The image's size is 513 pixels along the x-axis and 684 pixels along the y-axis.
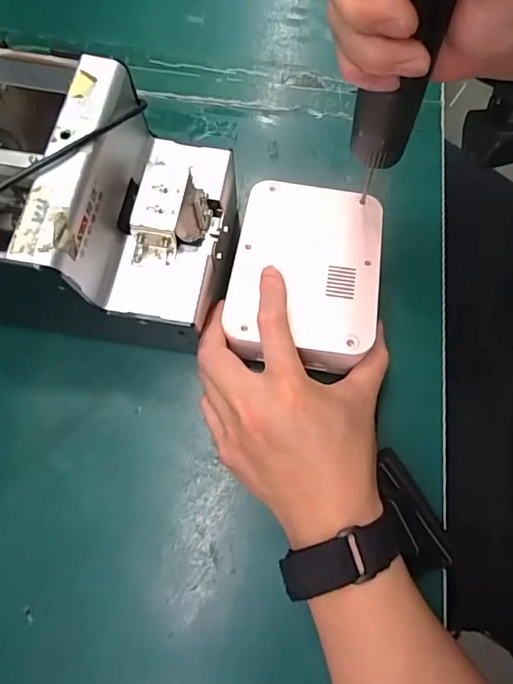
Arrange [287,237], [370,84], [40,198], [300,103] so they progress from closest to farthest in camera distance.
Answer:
[370,84]
[40,198]
[287,237]
[300,103]

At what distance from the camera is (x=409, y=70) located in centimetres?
19.1

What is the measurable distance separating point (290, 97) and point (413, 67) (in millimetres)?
248

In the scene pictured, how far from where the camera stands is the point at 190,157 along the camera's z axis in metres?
0.310

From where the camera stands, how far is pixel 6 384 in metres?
0.356

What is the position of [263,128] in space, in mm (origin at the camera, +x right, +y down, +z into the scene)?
(7, -193, 401)

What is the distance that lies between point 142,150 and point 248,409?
0.588 feet

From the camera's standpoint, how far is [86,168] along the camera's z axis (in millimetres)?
238

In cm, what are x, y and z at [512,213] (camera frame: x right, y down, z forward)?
(28.8, -14.9, 49.7)

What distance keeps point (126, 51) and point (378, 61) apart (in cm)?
32.5

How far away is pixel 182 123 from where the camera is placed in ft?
1.335

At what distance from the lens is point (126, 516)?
34.5 centimetres

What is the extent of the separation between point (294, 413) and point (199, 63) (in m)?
0.341

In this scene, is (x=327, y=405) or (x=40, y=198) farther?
(x=327, y=405)

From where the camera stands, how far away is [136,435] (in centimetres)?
35.3

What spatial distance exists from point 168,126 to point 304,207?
16.1 centimetres

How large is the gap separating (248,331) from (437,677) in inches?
8.09

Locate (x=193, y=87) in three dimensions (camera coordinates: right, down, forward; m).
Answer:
(-0.056, -0.236, 0.414)

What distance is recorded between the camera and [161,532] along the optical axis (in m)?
0.341

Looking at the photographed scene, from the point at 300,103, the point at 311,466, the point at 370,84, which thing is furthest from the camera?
the point at 300,103

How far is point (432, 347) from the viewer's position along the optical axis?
0.360 meters

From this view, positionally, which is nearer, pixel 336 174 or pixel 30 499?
pixel 30 499
